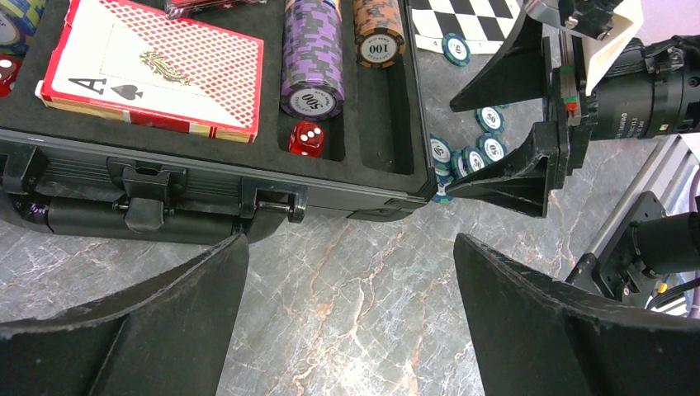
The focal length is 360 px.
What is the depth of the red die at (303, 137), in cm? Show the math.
Physical span ~ 1.9 cm
Endpoints: (291, 135), (323, 141)
Span in pixels = sqrt((323 - 291)**2 + (141 - 135)**2) = 33 px
Distance from the camera = focal length * physical span / span in pixels = 360 * 1.9 / 33 = 20.7 cm
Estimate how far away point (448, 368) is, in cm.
27.2
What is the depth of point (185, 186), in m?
0.181
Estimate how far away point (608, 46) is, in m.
0.181
